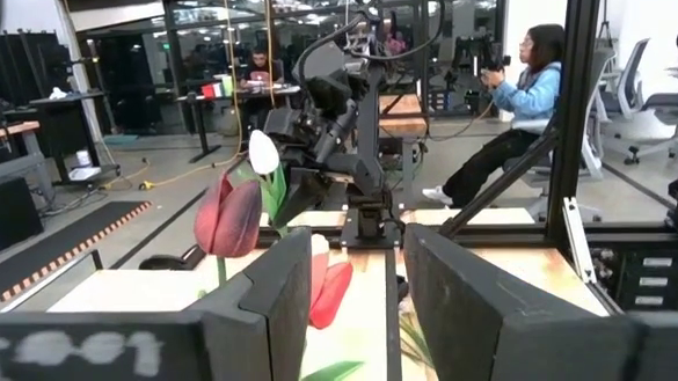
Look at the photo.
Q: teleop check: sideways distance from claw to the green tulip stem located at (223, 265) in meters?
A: left 0.070
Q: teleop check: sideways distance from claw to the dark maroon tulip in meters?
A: left 0.062
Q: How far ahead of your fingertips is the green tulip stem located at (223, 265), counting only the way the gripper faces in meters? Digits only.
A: 0.086
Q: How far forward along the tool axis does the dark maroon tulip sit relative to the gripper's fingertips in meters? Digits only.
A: 0.086
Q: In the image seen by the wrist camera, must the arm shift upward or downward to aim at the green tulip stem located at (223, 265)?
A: down
